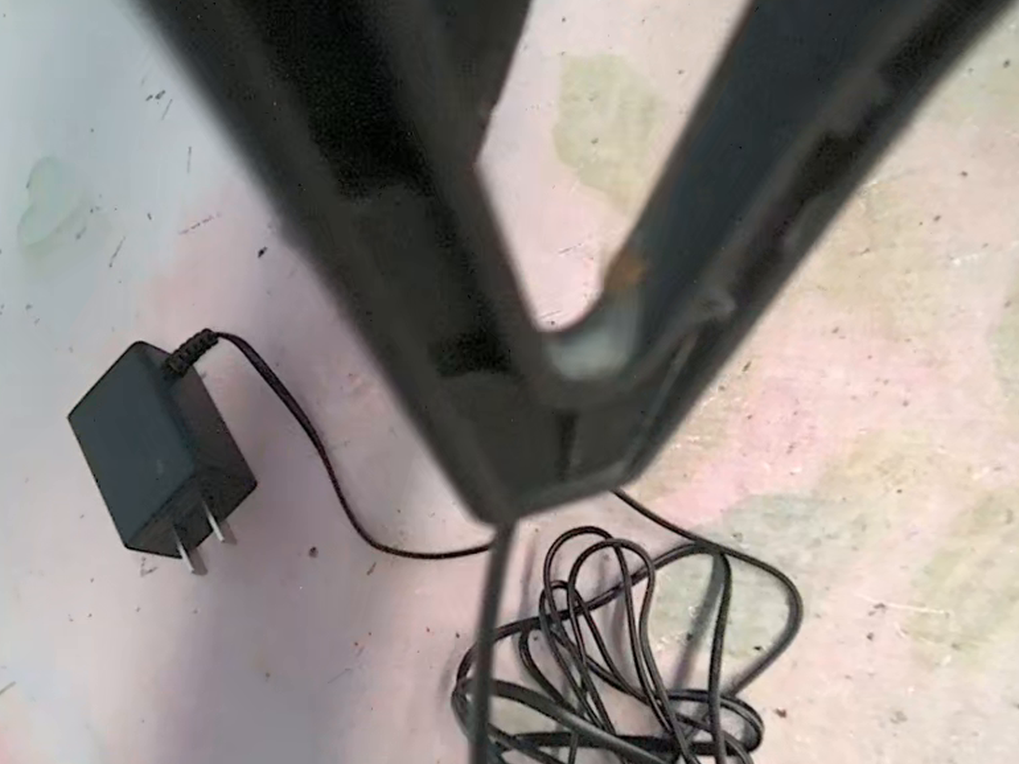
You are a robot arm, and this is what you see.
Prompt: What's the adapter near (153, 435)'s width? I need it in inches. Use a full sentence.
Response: The estimated width of the adapter near (153, 435) is 1.6in.

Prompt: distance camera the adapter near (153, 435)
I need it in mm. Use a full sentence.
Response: The camera is separated from the adapter near (153, 435) by 255mm.

